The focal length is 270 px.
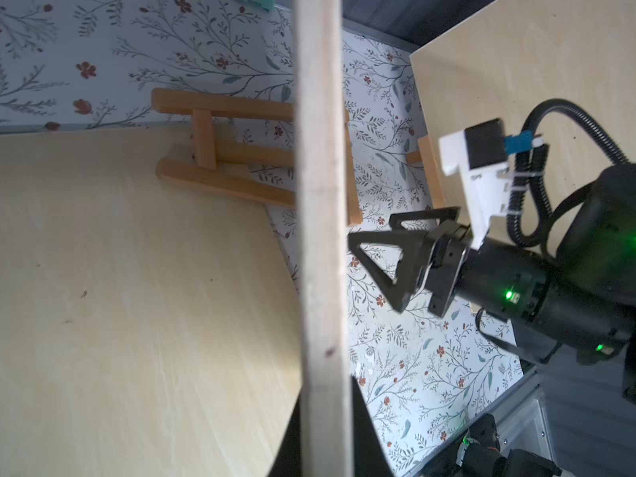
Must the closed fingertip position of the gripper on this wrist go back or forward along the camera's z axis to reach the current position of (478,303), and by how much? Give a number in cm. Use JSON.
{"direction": "forward", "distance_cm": 11.6}

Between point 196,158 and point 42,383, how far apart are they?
22.4 centimetres

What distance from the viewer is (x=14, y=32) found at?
0.269 meters

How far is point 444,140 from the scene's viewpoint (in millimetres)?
207

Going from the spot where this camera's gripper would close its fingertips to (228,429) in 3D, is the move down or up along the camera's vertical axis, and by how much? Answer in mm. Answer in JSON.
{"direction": "down", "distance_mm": 127}

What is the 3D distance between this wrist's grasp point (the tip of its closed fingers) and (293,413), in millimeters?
22

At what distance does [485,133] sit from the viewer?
0.635 ft

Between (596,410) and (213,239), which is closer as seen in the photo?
(213,239)

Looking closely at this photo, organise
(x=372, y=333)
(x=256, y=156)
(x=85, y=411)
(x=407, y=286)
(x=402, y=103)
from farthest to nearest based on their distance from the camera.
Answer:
1. (x=402, y=103)
2. (x=372, y=333)
3. (x=256, y=156)
4. (x=85, y=411)
5. (x=407, y=286)

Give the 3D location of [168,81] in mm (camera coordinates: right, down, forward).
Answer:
(-179, -177, 329)

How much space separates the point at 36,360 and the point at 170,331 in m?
0.091

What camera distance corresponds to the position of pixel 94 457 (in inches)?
8.73

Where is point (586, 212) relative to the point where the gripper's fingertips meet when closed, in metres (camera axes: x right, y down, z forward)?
(0.151, -0.064, 0.053)

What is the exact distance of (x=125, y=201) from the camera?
0.271 m

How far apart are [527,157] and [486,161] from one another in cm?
3.0

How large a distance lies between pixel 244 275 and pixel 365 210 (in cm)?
22.9

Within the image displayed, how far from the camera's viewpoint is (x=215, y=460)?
0.852ft

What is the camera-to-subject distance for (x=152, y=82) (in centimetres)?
32.1

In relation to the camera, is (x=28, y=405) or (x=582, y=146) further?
(x=582, y=146)

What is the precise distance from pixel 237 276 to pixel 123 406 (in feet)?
0.462

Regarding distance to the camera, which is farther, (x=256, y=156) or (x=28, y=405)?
(x=256, y=156)

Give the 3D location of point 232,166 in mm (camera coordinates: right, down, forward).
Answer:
(-110, -87, 351)

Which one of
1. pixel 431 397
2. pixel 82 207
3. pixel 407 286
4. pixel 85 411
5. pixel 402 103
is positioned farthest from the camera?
pixel 402 103

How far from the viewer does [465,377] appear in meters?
0.505

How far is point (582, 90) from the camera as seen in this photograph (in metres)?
0.352

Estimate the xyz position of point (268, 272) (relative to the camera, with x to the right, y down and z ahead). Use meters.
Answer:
(-0.060, 0.038, 0.325)

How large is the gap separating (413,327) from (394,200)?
212mm
